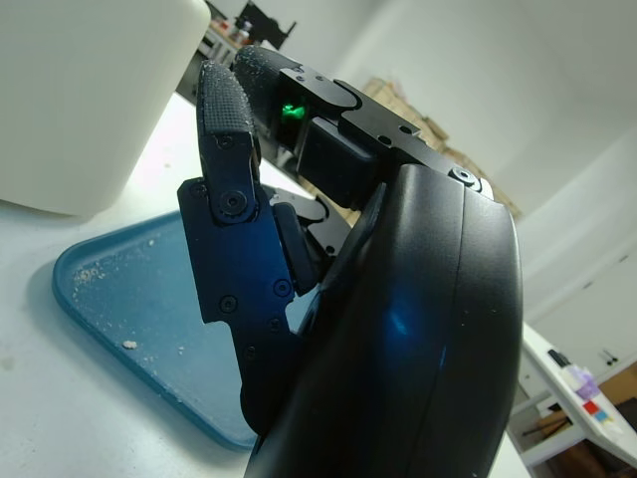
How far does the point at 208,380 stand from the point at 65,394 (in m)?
0.06

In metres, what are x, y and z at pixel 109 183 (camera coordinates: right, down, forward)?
(-0.115, -0.029, 0.173)

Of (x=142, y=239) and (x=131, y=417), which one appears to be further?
(x=142, y=239)

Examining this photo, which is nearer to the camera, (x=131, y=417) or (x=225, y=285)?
(x=225, y=285)

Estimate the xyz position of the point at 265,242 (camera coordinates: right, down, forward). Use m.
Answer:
(-0.011, 0.002, 0.074)

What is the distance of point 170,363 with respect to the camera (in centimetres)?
14.8

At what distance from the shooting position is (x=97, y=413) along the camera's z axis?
115mm

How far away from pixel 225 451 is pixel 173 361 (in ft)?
0.16

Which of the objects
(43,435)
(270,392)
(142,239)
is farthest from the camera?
(142,239)

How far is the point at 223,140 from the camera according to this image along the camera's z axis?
0.07 m

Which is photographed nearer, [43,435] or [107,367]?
[43,435]

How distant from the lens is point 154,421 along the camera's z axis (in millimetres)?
126

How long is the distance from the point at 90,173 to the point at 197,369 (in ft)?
0.40

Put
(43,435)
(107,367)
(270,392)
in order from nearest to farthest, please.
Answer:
1. (270,392)
2. (43,435)
3. (107,367)

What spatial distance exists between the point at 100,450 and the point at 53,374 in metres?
0.03

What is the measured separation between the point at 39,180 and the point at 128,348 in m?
0.10

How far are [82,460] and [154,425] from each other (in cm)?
2.8

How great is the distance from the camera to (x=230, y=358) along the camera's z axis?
17.5cm

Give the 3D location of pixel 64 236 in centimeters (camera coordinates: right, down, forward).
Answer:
(-13.3, 0.1, 16.1)

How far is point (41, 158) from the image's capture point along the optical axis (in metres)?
0.14

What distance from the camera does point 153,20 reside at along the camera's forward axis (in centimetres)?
13.1

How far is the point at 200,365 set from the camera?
159 millimetres

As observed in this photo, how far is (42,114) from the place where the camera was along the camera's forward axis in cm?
13.5
